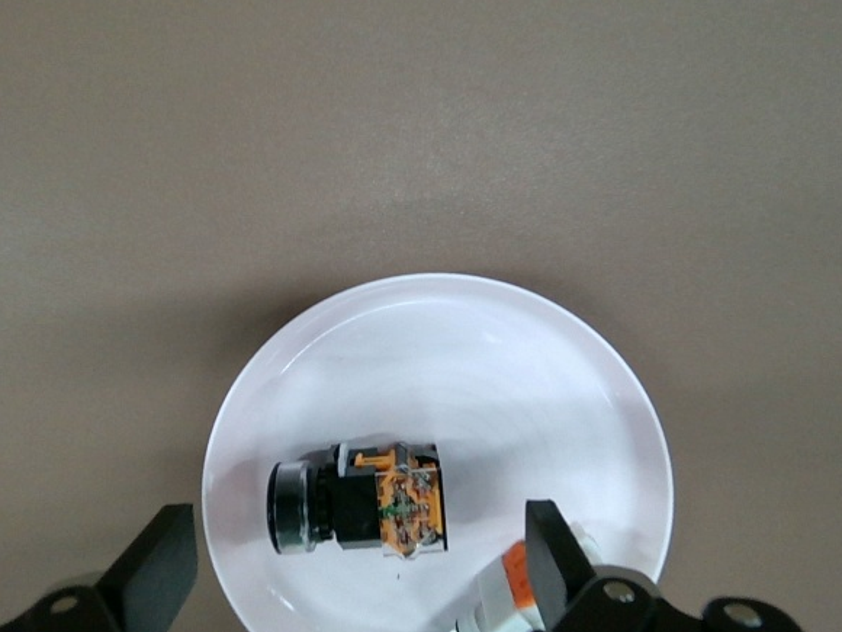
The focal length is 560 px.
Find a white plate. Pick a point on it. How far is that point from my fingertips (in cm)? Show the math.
Where the fingertips would meet: at (359, 512), depth ≈ 16.4 cm
White plate: at (466, 363), depth ≈ 22.5 cm
Ahead = object depth − fingertip depth = 22.5 − 16.4 = 6.1 cm
Right of the fingertips ≈ 3.9 cm
Down from the fingertips ≈ -3.7 cm
Straight-line distance = √(ahead² + right² + down²) = √(6.1² + 3.9² + (-3.7)²) = 8.1 cm
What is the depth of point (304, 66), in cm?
21.8
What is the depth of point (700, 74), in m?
0.216
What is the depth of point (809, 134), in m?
0.218
